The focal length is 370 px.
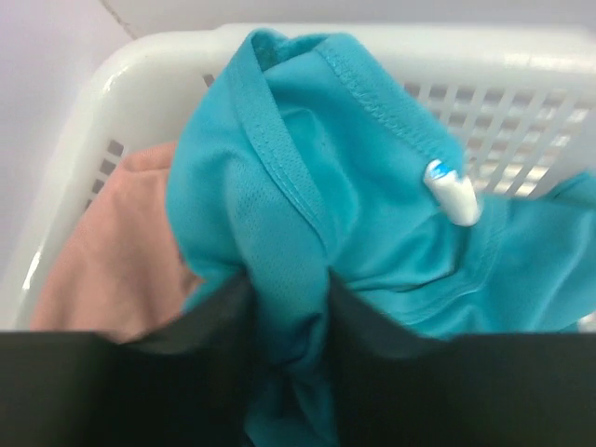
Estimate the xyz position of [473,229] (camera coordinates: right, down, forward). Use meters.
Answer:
(0.084, 0.001, 0.167)

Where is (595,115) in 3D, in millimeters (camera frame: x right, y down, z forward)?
(113, -41, 134)

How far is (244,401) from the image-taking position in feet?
0.324

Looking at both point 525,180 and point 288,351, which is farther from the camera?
point 525,180

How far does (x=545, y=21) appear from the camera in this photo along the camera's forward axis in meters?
0.133

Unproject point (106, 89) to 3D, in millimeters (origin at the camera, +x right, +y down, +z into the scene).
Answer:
(-85, -63, 167)

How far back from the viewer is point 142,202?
0.514ft

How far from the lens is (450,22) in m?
0.141

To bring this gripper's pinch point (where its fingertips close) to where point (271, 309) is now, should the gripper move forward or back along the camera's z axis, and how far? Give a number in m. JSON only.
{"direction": "back", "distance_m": 0.034}

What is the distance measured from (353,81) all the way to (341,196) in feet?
0.124

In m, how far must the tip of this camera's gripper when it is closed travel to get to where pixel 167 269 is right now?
0.049

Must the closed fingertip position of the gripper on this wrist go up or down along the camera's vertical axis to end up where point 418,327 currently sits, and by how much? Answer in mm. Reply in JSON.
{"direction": "down", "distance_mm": 24}

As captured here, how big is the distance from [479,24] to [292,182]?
0.331 feet

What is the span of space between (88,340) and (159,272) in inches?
4.83

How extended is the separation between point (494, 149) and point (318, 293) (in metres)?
0.109

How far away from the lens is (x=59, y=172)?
0.158 metres

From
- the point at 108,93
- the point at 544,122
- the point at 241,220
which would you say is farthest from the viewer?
the point at 108,93

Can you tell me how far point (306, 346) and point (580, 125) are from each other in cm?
13.4

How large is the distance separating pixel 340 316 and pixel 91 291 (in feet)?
0.371

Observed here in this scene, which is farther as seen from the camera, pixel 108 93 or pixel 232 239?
pixel 108 93

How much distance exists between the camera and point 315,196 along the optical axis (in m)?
0.114

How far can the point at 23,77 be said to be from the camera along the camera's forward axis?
0.139m

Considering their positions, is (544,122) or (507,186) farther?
(507,186)

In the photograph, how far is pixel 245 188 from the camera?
110 mm

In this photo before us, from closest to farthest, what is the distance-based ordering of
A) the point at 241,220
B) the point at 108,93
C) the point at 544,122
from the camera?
the point at 241,220 < the point at 544,122 < the point at 108,93

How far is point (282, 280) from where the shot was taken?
0.370ft

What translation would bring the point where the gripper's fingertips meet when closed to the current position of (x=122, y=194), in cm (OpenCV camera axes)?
(-7.2, -3.2, 0.9)
